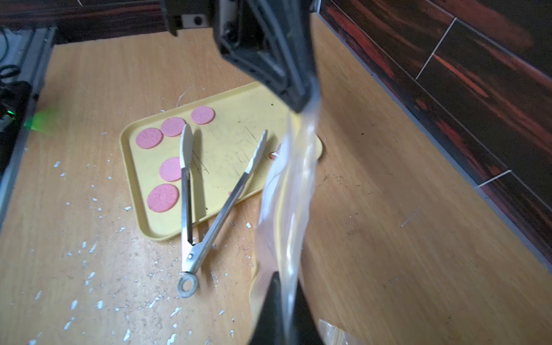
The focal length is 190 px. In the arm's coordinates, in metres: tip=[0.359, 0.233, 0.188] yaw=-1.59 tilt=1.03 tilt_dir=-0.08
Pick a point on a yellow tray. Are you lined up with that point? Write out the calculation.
Yellow tray: pixel (250, 110)
Where the gripper would land if it went straight down: (267, 293)
Gap right in the picture ~ -0.046 m
Gap up in the picture ~ 0.299 m
Picture right, in the arm's axes = (cos(yaw), sin(yaw)) = (cos(-1.59), sin(-1.59)) = (-0.019, -1.000)
Picture up, in the arm's axes = (-sin(yaw), cos(yaw)) = (1.000, -0.019)
Move = gap right * picture right + gap up * picture up = -0.046 * (-0.019, -1.000) + 0.299 * (1.000, -0.019) = (0.300, 0.040) m
Goal = tip + move = (0.359, 0.233) + (0.300, 0.040) = (0.659, 0.273) m
Length of the move = sqrt(0.300**2 + 0.040**2) = 0.303 m
Lined up (within 0.02 m)? 0.303 >= 0.02, so no
